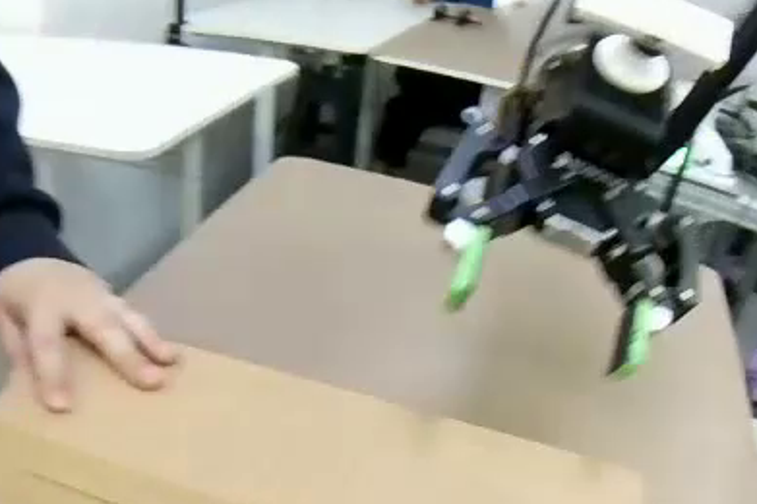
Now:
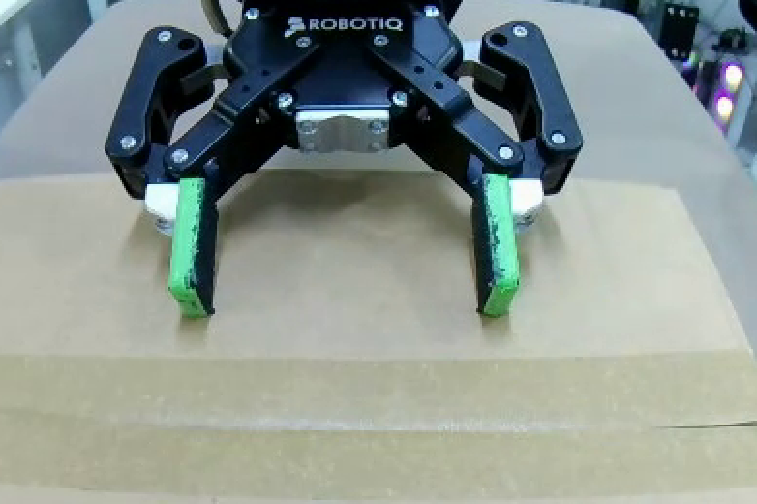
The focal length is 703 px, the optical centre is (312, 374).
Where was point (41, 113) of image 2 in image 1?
[199, 246]
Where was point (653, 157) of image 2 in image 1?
[676, 416]
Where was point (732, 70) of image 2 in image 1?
out of view
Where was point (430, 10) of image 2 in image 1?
moved
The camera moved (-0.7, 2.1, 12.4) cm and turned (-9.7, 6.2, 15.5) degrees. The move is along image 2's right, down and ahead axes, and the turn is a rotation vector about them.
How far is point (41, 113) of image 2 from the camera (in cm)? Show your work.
Same point in image 1: (199, 246)
Lens distortion: too large to triangulate
Depth ≈ 54.0 cm
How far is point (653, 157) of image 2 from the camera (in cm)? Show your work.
Same point in image 1: (676, 416)
Lens distortion: too large to triangulate
Depth ≈ 45.6 cm
